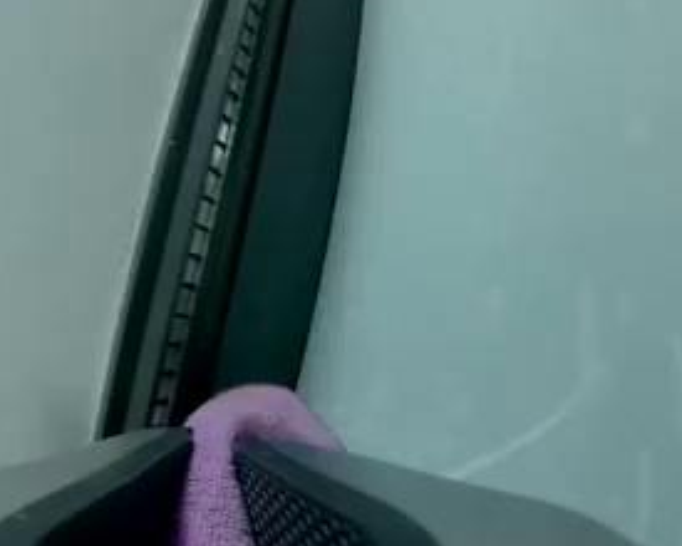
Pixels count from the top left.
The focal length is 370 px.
Estimate depth: the point at (155, 28).
Options: 6 in | 9 in

9 in

How far does the point at (365, 90) lie from the point of view of this shot?
Options: 5 in | 8 in

8 in

camera to the point at (55, 1) distance pls
Options: 14 in | 4 in | 2 in | 7 in

7 in

What's the camera's distance to the point at (306, 155)?
Options: 8 in | 12 in | 5 in

8 in

Which is at a greater distance from the camera, the point at (80, 174) or the point at (452, 291)?
Options: the point at (80, 174) | the point at (452, 291)

the point at (80, 174)

what depth is the point at (504, 197) at
Options: 9 in | 6 in

6 in

Please estimate how far the point at (504, 197) lies from the point at (55, 1).
Options: 22 in | 13 in | 62 in | 36 in

13 in

